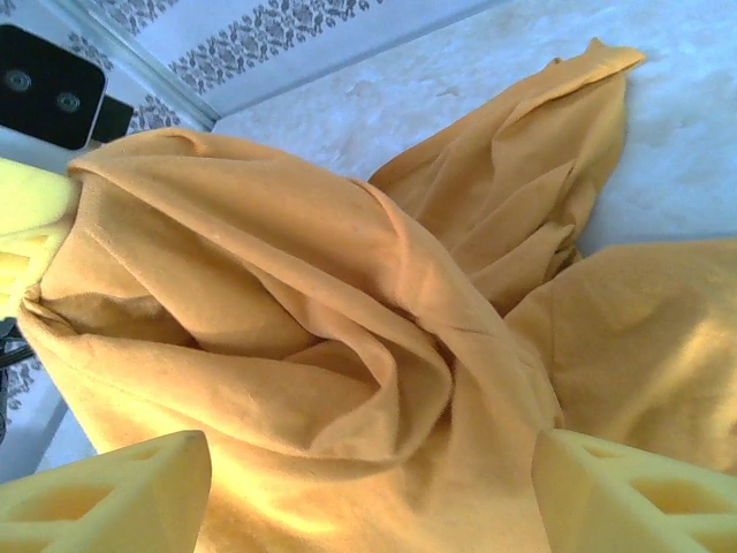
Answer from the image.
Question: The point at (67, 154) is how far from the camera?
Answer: 20.2 cm

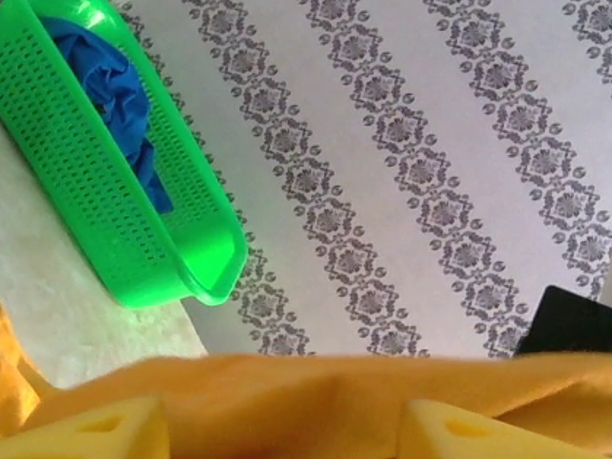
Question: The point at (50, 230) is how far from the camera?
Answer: 52.5 cm

